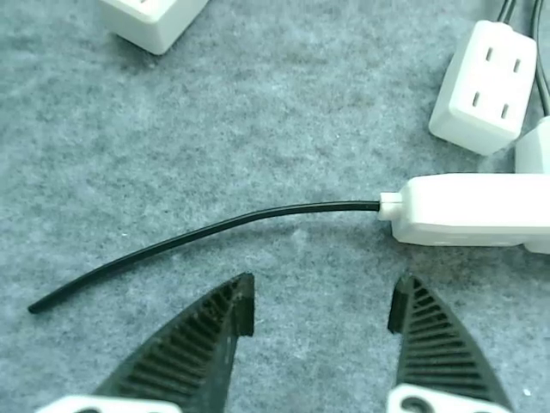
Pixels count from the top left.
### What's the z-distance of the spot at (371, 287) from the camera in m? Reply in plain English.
Along the camera's viewing axis, the spot at (371, 287) is 0.148 metres out.

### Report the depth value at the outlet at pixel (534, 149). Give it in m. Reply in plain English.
From the lens, the outlet at pixel (534, 149) is about 0.152 metres away.

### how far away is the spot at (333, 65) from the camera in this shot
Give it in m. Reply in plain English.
The image puts the spot at (333, 65) at a depth of 0.170 metres.

